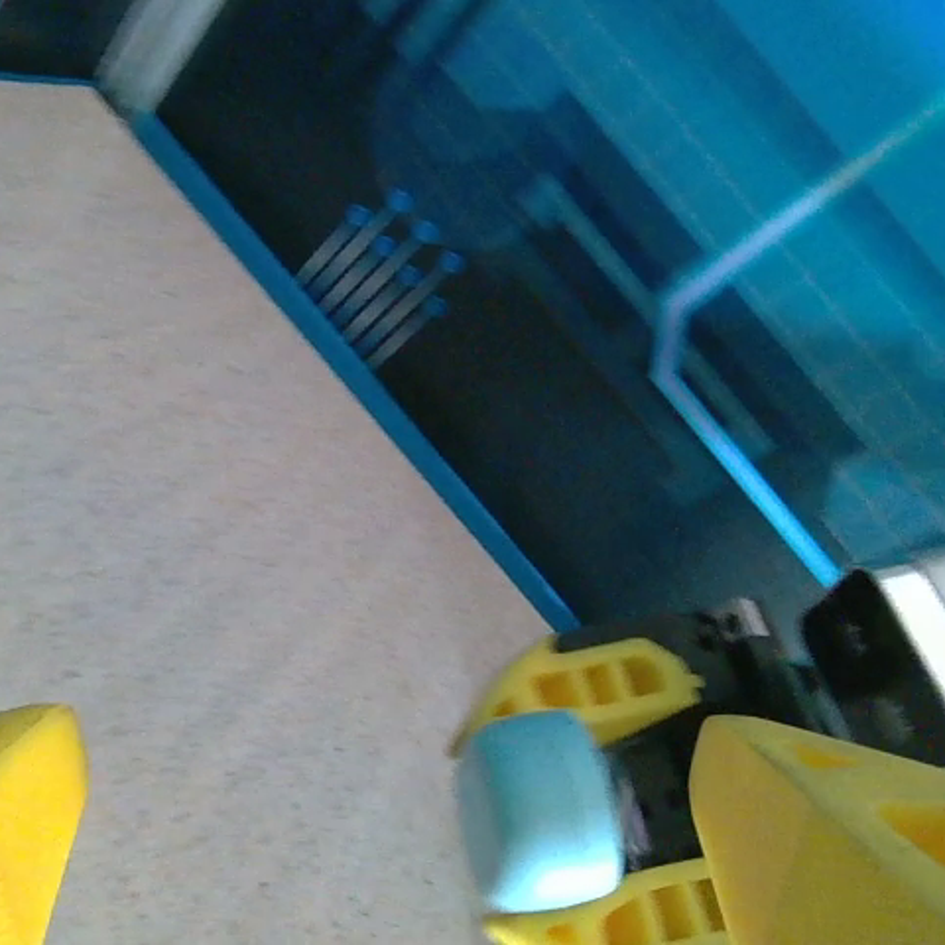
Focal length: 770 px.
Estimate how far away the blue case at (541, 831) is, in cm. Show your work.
Physical span ~ 4.0 cm
Opposite edges: (524, 716), (554, 909)
Span in the image = sqrt((554 - 524)**2 + (909 - 716)**2) = 195 px
Distance = focal length * physical span / span in the image = 770 * 4.0 / 195 = 15.8 cm
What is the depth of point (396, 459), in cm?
69.4
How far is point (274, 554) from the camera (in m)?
0.523
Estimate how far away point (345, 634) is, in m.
0.525
